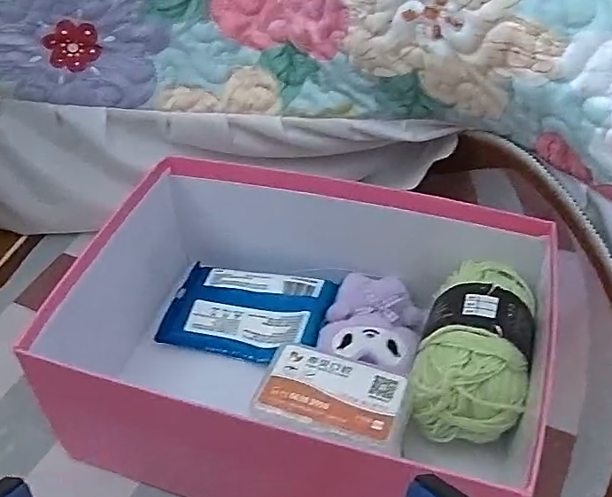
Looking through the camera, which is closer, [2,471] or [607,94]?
[607,94]

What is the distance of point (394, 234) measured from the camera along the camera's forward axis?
0.460 metres

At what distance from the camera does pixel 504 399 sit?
0.368 m

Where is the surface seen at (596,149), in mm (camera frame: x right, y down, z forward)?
(174, -63, 365)

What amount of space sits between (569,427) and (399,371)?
13.2 cm

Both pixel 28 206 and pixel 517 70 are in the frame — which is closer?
pixel 517 70

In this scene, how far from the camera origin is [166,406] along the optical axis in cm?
31.3

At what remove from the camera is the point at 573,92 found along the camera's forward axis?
35.1 cm

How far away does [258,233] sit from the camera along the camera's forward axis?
0.499 m

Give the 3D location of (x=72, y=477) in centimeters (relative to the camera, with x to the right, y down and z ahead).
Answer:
(-15.1, 14.8, 39.1)

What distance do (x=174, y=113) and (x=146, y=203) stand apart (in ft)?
0.343

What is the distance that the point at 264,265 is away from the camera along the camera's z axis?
1.694 feet

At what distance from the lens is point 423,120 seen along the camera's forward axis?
18.90 inches

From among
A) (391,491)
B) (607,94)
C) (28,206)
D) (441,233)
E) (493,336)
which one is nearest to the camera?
(391,491)

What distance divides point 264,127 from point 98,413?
0.885 feet

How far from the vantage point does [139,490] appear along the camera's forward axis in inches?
15.21

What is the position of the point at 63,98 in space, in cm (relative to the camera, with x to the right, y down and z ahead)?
(-19.9, -13.0, 51.8)

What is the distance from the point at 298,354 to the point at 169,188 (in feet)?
0.571

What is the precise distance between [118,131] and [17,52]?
110 mm

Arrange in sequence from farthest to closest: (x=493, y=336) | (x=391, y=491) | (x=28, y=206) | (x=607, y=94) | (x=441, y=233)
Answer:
(x=28, y=206), (x=441, y=233), (x=493, y=336), (x=607, y=94), (x=391, y=491)

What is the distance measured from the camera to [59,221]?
567 mm

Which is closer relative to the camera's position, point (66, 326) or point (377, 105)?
point (66, 326)

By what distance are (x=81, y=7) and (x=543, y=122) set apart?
349 millimetres
